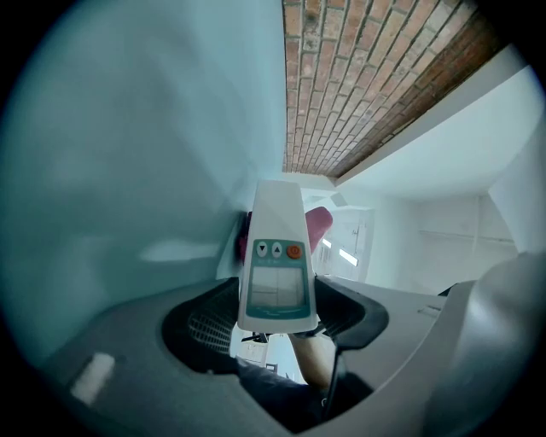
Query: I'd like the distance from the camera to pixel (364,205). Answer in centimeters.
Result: 158.6 cm
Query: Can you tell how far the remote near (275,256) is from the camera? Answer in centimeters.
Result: 9.4 cm
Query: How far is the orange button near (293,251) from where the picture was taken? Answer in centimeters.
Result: 9.6 cm
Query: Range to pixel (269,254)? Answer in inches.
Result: 3.7 in
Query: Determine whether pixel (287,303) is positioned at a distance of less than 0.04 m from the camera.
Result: No
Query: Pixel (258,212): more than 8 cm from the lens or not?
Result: Yes
